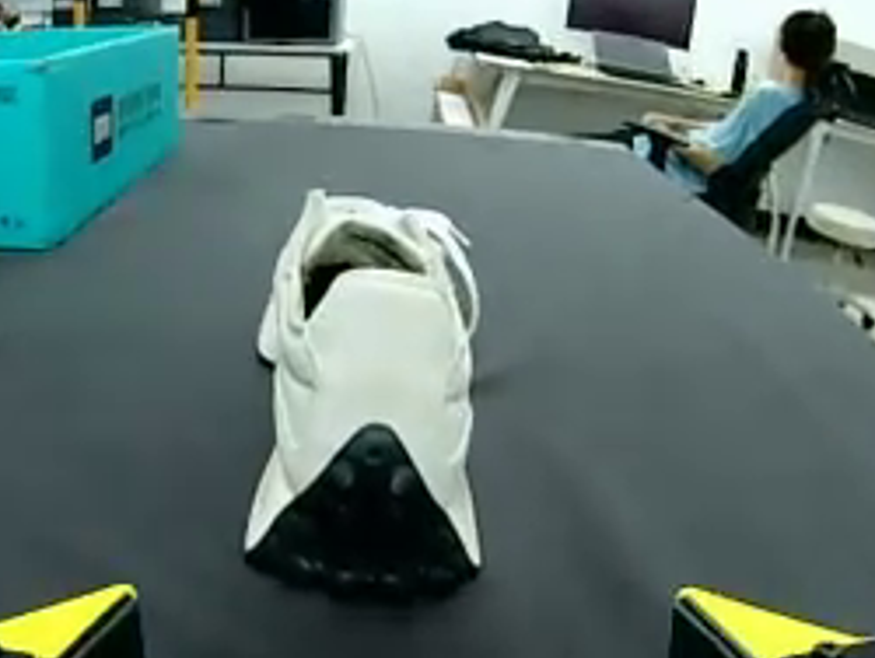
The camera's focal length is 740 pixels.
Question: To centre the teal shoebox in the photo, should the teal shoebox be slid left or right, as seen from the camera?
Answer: right

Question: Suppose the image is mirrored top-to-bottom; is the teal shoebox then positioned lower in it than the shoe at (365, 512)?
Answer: yes

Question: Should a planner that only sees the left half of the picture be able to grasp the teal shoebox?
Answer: yes

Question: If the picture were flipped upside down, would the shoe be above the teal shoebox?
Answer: yes

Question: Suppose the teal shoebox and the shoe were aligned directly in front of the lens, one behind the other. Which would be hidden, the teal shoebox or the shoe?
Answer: the teal shoebox

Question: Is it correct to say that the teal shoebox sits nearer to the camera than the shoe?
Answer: no

